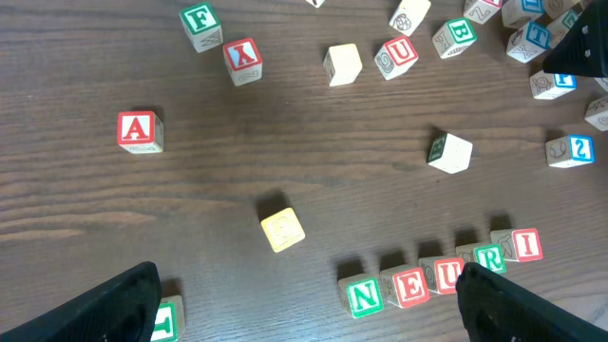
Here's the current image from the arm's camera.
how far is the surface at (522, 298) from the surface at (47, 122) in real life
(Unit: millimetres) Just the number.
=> 368
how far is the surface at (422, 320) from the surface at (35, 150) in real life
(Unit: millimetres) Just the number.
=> 399
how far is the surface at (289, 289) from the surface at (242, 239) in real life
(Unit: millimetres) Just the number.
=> 64
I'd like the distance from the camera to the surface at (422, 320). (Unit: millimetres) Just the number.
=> 305
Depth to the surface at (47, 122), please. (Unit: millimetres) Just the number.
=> 283
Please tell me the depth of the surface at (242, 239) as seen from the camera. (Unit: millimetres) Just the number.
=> 292
